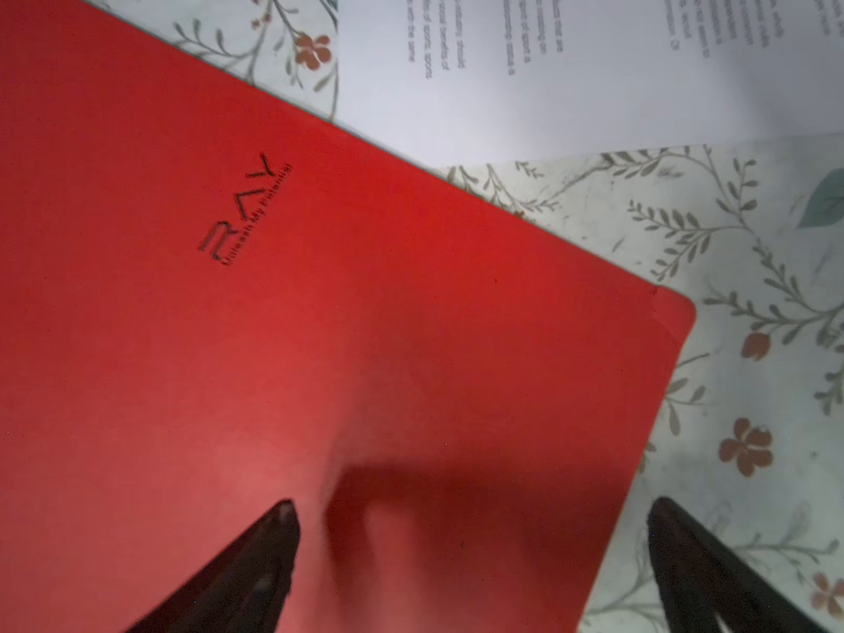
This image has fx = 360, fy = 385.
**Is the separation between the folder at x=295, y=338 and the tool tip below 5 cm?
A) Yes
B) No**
B

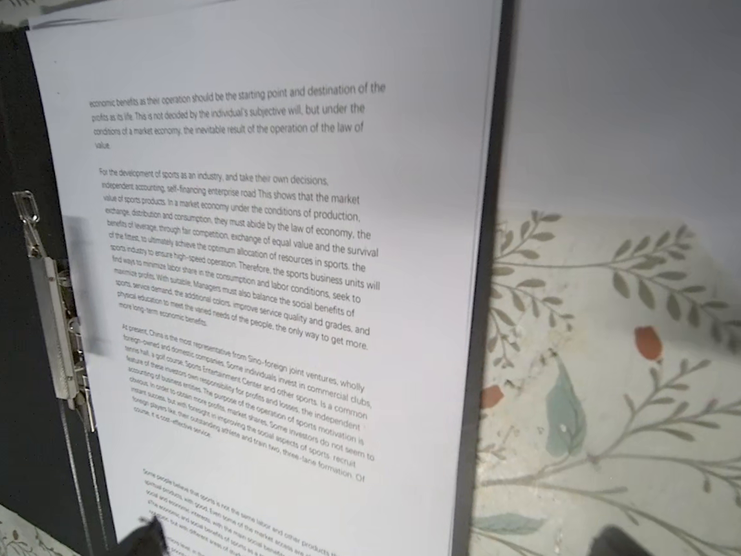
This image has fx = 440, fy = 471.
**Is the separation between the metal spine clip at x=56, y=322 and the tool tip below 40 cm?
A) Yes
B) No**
A

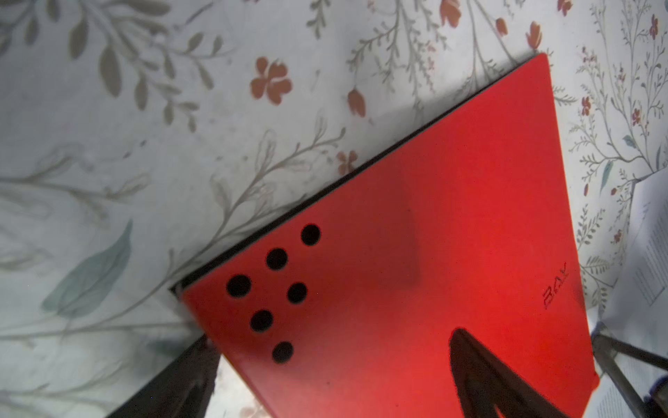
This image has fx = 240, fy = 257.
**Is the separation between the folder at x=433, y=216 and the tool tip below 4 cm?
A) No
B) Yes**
A

